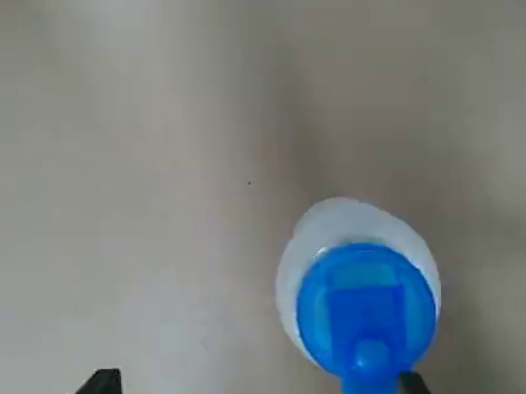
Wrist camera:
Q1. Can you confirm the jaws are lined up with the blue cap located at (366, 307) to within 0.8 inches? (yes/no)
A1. no

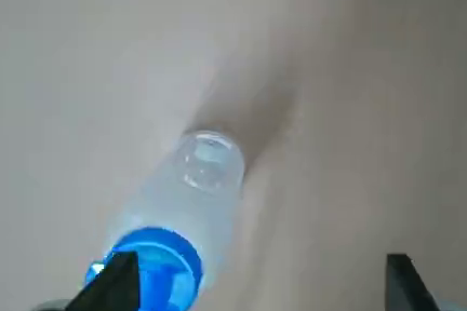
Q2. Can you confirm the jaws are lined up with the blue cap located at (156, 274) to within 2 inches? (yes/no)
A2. no

